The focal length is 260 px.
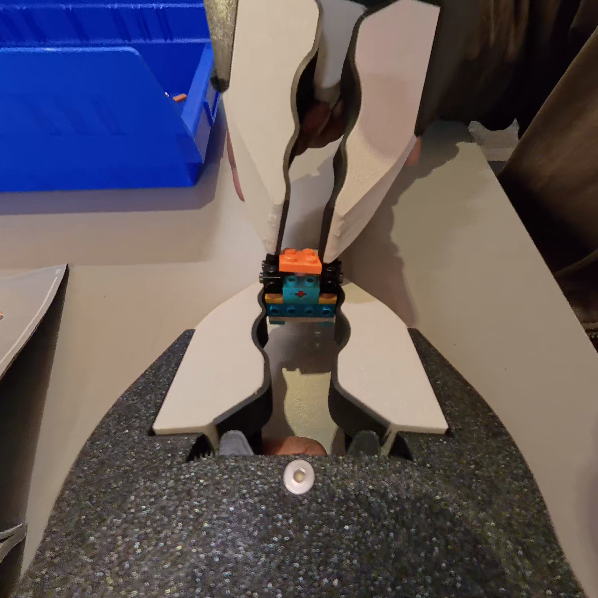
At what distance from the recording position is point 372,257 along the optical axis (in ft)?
0.679

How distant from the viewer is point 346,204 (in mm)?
93

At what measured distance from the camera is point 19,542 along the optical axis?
0.122 metres

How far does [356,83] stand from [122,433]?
0.415 feet

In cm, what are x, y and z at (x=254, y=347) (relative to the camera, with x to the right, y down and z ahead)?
(-1.4, 1.6, 8.5)

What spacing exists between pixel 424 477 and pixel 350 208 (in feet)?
0.265

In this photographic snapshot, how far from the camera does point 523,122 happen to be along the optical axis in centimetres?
27.0

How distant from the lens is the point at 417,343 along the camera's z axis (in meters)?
0.086

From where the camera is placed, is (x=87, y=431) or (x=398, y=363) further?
(x=87, y=431)

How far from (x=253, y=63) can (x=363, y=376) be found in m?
0.106

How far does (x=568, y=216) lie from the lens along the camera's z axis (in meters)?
0.196

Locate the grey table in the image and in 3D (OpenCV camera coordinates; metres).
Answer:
[459, 260], at (0.129, -0.031, 0.205)

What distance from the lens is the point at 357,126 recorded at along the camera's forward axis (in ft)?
0.297

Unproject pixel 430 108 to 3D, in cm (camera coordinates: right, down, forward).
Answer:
(4.7, -6.8, 9.2)

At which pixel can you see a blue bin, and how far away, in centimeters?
(95, 111), 18.5 centimeters

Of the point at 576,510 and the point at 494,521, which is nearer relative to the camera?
the point at 494,521

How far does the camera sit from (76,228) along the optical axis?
22.4cm

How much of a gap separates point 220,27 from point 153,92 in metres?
0.126

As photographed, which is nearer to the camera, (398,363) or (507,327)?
(398,363)
